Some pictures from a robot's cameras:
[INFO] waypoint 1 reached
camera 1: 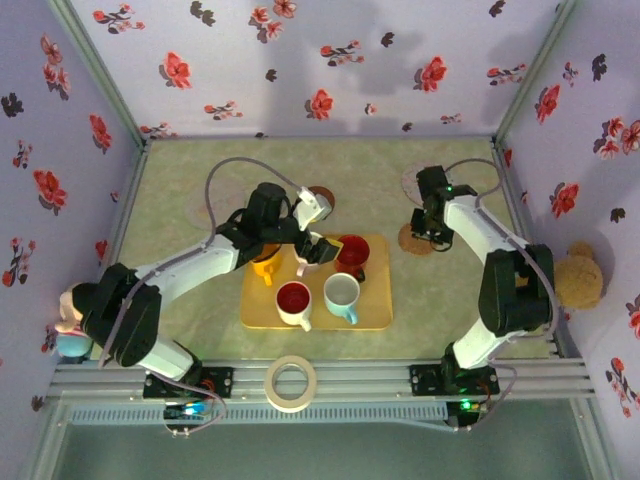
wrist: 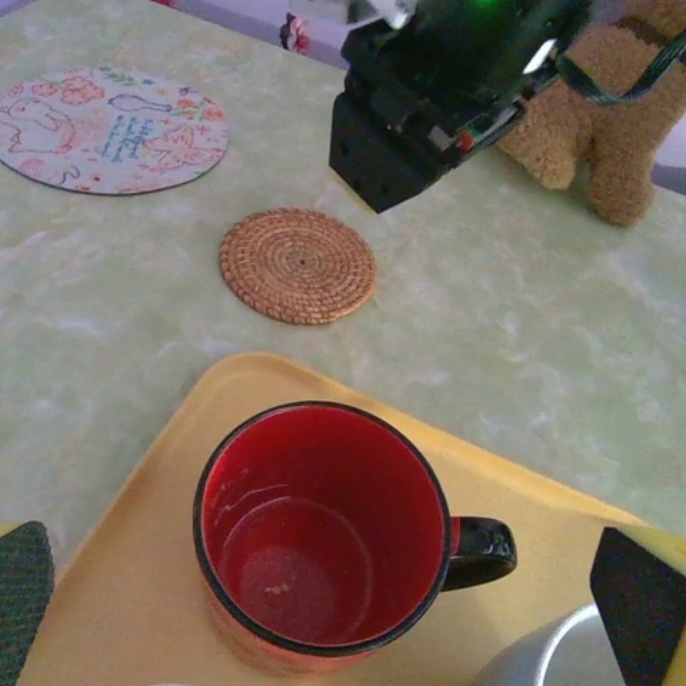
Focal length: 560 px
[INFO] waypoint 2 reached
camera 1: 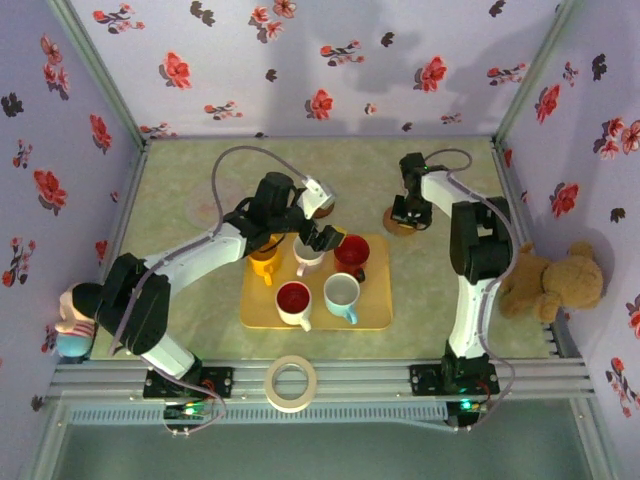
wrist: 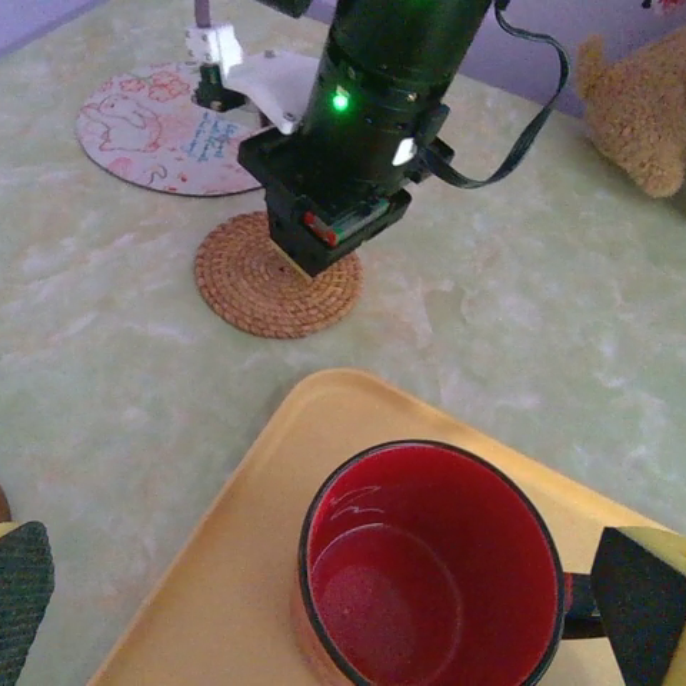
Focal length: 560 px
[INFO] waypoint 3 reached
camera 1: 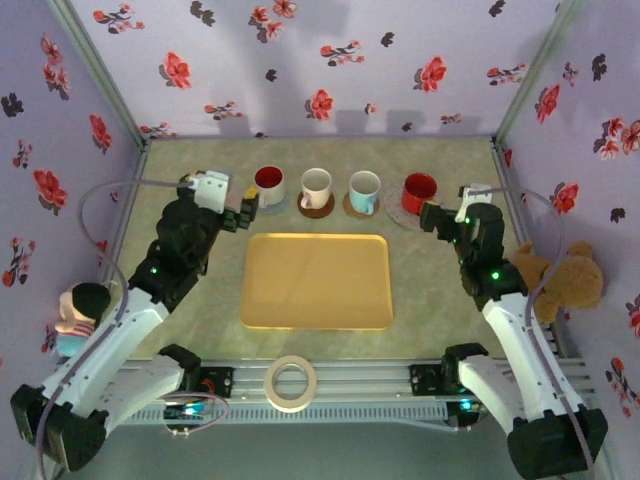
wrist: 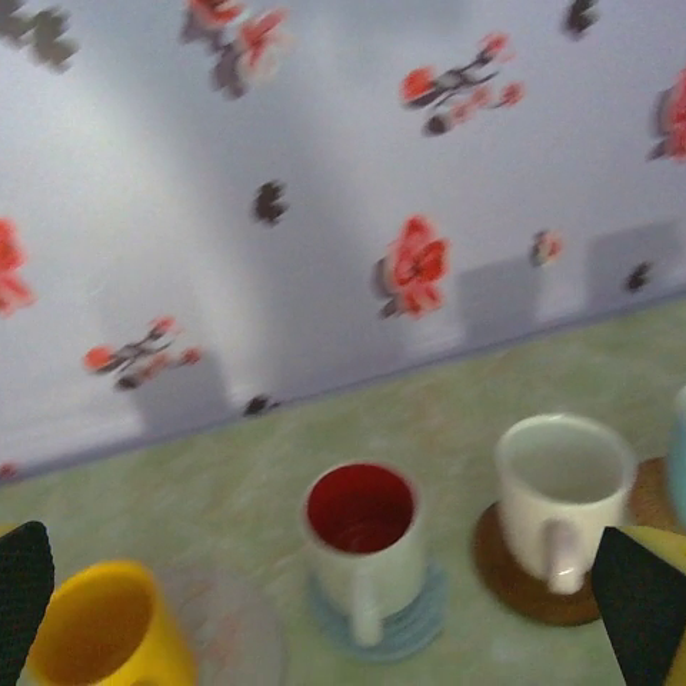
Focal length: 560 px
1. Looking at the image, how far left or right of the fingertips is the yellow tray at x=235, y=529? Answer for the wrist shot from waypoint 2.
1.6 inches left
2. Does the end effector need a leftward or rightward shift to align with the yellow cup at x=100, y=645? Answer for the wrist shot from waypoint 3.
left
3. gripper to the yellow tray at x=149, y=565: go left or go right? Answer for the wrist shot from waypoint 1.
left
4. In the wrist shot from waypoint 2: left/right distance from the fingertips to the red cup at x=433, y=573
2.1 inches right
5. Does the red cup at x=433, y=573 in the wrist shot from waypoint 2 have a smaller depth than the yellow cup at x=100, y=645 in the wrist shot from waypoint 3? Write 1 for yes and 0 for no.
1
